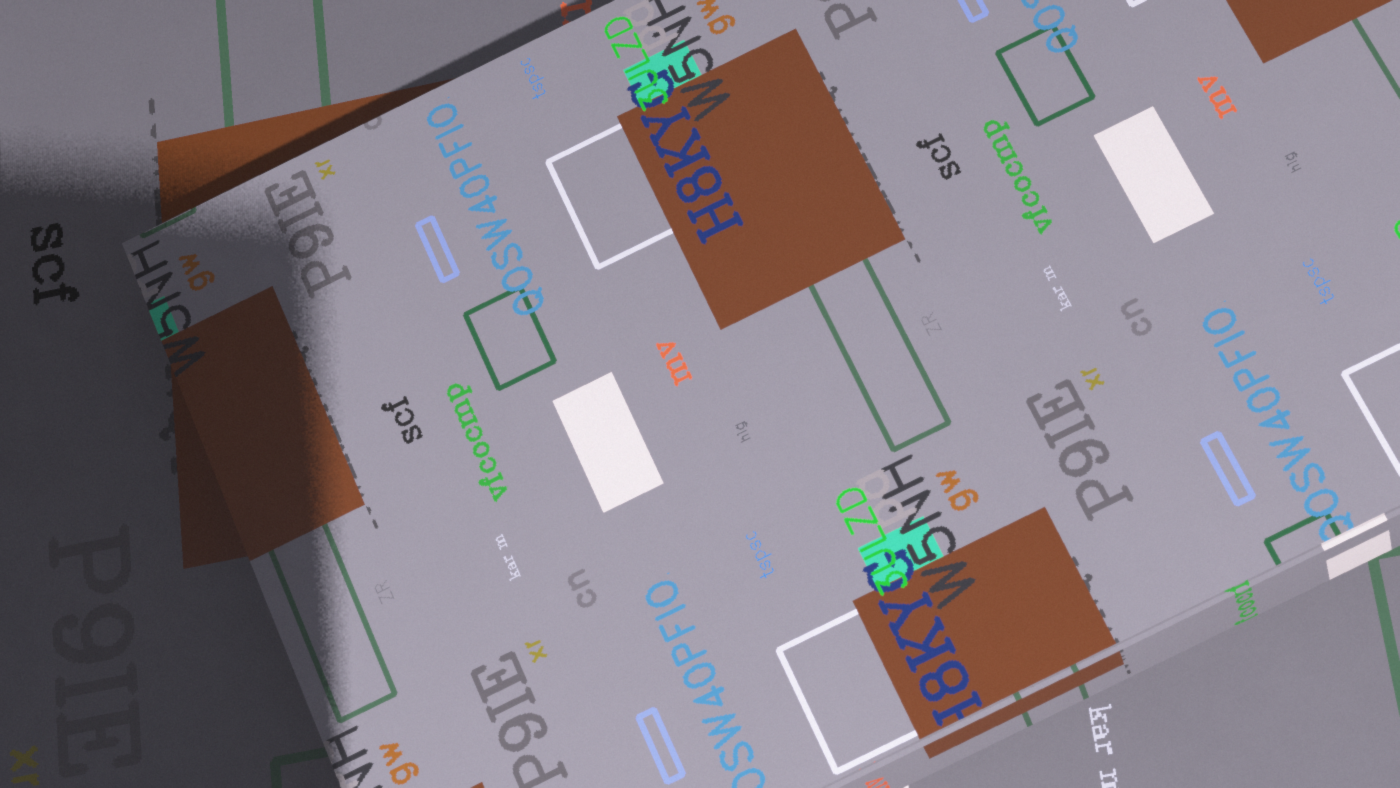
depth from camera for pixel column 1099, row 302
Spell it out. -> Sixty-five centimetres.
Does pixel column 710, row 124 fall at a range of less than 32 centimetres from the camera? Reply YES or NO. -> NO.
Depth estimate for pixel column 1039, row 330, please. Spell it out. -> Sixty-five centimetres.
Distance from pixel column 421, row 86 to pixel column 710, row 124? Spell it out. -> Six centimetres.
How far is pixel column 1310, row 144 from me, looking through this camera? Spell it out. -> Sixty-five centimetres.
What distance is pixel column 336, row 309 from the camera at? Spell it out. -> Sixty-eight centimetres.
Tell me how far into the scene pixel column 421, row 86 sits, measured from the camera. Spell it out. -> Seventy-one centimetres.
Guess how far pixel column 741, row 390 is from the lens. Spell it out. -> Sixty-six centimetres.
